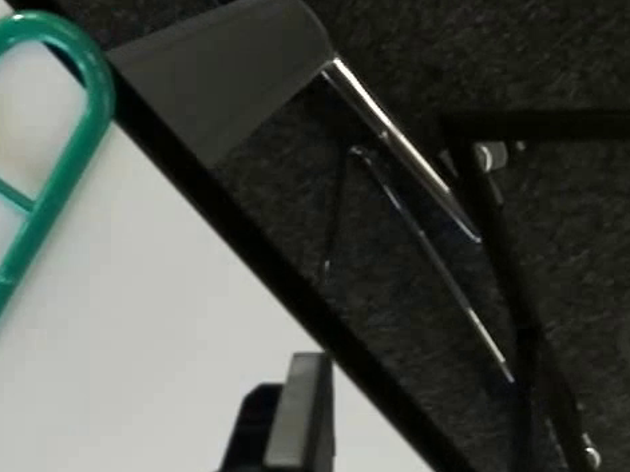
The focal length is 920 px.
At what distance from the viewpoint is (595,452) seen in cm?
115.7

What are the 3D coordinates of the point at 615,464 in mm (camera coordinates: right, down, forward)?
(394, 299, 1157)

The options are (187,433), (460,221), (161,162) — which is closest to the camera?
(161,162)

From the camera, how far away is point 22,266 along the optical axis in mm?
328

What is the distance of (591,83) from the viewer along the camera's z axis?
99.1 centimetres

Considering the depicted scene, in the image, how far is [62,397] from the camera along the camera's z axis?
351mm

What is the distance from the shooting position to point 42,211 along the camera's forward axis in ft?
1.033

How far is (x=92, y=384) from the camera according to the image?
0.346 meters

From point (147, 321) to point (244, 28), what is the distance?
406 millimetres

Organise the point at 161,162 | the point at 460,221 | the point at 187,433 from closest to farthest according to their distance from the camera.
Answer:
the point at 161,162 → the point at 187,433 → the point at 460,221

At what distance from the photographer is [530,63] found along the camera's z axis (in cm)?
99.7

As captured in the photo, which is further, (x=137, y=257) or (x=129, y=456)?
(x=129, y=456)

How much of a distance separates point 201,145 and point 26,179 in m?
0.201

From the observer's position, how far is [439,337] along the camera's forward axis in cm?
114.3

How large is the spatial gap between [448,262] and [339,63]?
31.4cm

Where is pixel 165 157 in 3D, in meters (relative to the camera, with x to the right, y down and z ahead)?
(-0.048, -0.026, 0.308)

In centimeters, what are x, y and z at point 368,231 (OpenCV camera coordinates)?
(6.7, -0.5, 111.1)

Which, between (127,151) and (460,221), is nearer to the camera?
(127,151)

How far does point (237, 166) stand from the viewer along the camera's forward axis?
3.679 feet

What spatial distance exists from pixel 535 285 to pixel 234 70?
1.947ft

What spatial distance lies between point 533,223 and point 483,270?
8.2cm

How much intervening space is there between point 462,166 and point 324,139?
24.0 centimetres
